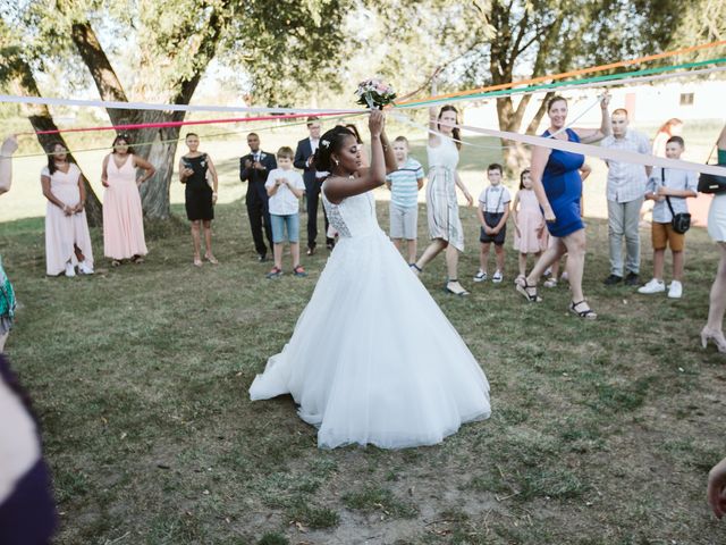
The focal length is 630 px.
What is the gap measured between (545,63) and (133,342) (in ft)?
43.7

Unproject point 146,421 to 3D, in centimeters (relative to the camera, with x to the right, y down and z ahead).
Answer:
(-150, 103, 438)

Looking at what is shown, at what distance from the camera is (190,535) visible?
3129 mm

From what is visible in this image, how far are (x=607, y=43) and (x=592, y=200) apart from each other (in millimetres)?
3888

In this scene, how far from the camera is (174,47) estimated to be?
10.9 m

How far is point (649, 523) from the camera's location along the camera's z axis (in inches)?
122

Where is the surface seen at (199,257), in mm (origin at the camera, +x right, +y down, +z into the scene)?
(-2497, -233, 9633)

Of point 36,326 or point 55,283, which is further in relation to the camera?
point 55,283

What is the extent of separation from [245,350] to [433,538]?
10.2 ft

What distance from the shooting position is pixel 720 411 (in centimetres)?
427

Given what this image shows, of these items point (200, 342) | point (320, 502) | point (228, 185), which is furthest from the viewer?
point (228, 185)

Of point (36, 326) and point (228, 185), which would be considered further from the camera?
point (228, 185)

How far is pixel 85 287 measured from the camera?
8.49 metres

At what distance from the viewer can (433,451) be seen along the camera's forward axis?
151 inches

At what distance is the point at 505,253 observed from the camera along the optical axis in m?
9.64

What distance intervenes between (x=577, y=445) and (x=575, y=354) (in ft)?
5.46

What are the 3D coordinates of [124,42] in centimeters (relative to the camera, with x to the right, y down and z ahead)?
(-491, -472, 1300)

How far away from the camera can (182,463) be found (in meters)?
3.81

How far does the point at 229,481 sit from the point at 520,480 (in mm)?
1631

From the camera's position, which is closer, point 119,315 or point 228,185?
point 119,315

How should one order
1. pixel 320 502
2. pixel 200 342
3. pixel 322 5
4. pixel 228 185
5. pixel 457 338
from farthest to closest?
pixel 228 185 > pixel 322 5 > pixel 200 342 > pixel 457 338 > pixel 320 502

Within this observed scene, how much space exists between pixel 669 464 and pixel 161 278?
702 centimetres

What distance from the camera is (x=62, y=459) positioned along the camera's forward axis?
3896mm
